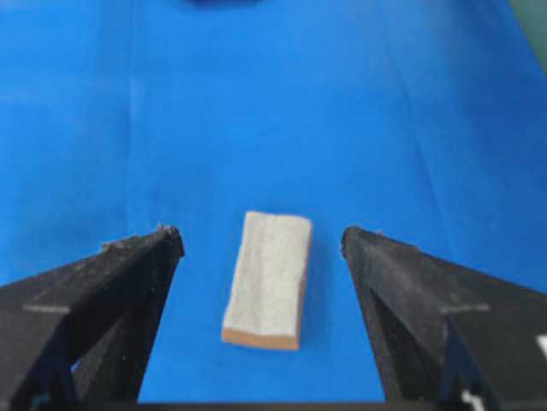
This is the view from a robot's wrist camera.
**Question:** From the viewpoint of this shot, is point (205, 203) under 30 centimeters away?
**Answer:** No.

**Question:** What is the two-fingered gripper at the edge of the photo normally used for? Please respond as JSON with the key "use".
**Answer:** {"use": "grasping and holding objects"}

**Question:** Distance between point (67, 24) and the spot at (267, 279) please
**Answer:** About 41.9 centimeters.

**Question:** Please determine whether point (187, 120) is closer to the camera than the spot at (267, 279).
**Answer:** No.

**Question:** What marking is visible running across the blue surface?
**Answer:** Faint straight creases

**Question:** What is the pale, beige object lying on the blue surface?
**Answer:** It is a small rectangular block, although its exact identity is not clear from the photo.

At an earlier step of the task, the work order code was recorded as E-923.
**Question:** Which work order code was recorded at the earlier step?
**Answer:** The recorded work order code was E-923.

